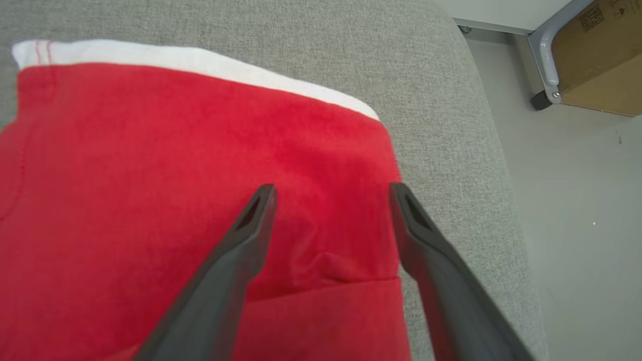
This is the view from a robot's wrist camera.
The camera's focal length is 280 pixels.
Let me know whether the spot at 415,151 is farther from the camera than 0.077 metres. (yes/no) yes
Compute the depth of the spot at 402,73 in camera coordinates. (in m) No need to be exact. Tell me briefly. About 0.18 metres from the camera.
Report the depth value at the spot at 408,72. (in m) No need to be exact. Tell me briefly. Maybe 0.18 metres.
